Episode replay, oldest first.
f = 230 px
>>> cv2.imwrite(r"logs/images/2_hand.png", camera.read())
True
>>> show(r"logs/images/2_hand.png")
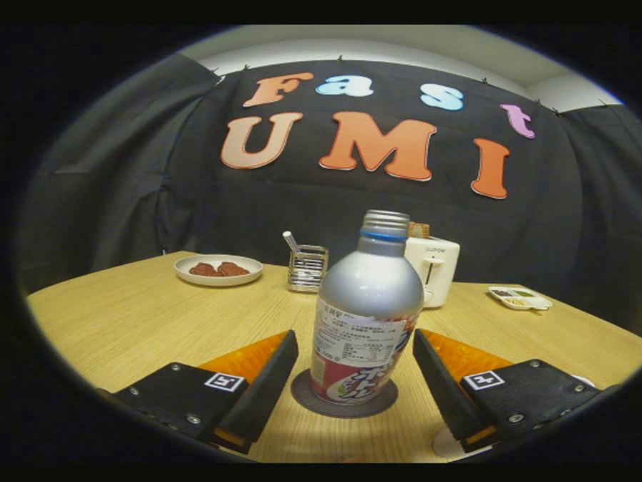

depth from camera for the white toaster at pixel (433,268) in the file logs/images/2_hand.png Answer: 15.4 inches
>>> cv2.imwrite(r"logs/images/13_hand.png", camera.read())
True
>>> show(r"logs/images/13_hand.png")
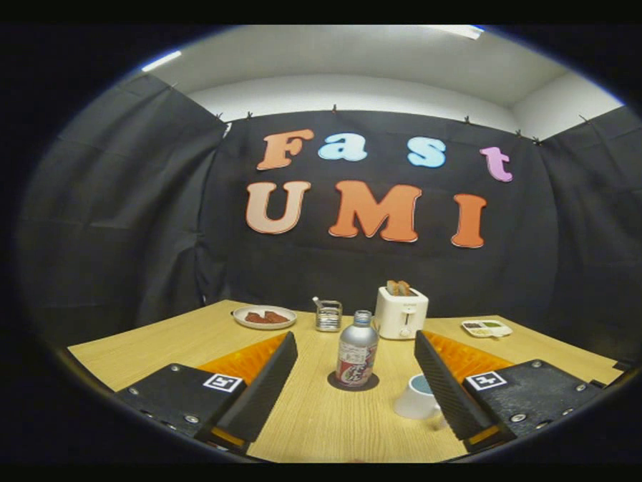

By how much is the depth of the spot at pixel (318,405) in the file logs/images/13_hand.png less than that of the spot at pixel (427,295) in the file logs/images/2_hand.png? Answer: 3.8 inches
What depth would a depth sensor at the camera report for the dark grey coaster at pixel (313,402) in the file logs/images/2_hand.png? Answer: 6.2 inches
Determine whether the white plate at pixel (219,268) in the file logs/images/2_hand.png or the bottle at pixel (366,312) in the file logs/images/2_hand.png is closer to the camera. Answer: The bottle
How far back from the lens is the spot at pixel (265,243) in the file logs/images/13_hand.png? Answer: 41.6 inches
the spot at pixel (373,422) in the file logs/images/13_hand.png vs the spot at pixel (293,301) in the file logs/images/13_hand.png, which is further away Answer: The spot at pixel (293,301) in the file logs/images/13_hand.png
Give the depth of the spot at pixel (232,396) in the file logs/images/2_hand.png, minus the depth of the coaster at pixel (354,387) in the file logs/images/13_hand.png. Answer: -11.4 inches
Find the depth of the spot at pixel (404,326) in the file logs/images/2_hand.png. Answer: 5.1 inches
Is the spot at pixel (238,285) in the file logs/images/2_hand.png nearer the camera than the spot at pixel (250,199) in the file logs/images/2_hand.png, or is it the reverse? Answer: The spot at pixel (238,285) in the file logs/images/2_hand.png
